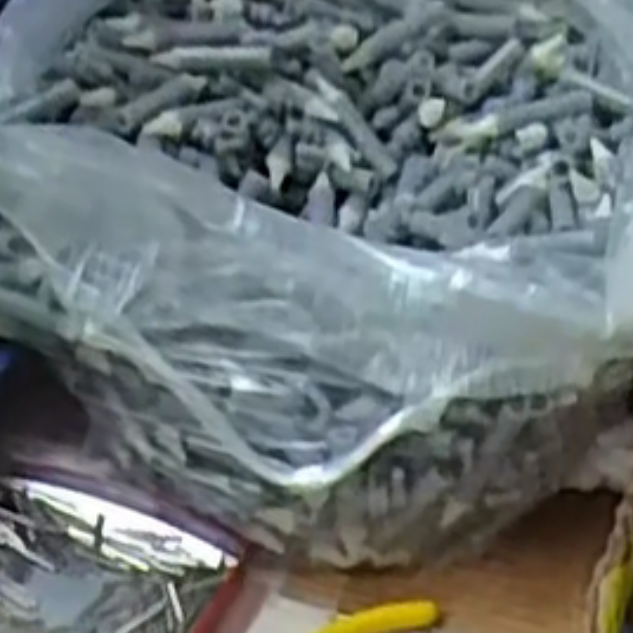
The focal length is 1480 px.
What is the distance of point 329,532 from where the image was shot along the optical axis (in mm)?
482

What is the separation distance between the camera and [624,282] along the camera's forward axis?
0.46 metres

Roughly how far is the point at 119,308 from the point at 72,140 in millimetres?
56

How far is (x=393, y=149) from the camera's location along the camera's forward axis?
57.3cm

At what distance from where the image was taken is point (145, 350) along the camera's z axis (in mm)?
462

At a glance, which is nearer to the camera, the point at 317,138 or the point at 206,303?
the point at 206,303

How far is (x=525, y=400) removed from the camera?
0.46 m

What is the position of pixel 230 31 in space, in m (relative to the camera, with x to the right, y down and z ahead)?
(-0.034, -0.113, 0.594)

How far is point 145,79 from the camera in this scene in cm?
58.9

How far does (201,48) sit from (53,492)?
0.19m

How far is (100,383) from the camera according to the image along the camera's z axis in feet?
1.63

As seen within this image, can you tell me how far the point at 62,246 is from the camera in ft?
1.62

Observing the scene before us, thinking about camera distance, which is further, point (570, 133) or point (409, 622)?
point (570, 133)

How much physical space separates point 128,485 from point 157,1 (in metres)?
0.22

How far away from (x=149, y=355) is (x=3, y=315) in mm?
71

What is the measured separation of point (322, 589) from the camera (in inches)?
19.41

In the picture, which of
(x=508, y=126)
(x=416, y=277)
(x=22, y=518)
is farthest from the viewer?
(x=508, y=126)

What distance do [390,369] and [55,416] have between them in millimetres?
150

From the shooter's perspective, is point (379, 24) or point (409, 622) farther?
point (379, 24)

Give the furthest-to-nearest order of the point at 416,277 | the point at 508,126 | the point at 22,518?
1. the point at 508,126
2. the point at 22,518
3. the point at 416,277

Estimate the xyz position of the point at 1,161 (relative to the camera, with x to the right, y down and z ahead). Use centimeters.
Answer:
(-10.1, -5.0, 47.8)

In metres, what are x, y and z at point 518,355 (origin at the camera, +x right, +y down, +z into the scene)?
(0.062, 0.012, 0.455)

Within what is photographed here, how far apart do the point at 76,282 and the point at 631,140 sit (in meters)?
0.21
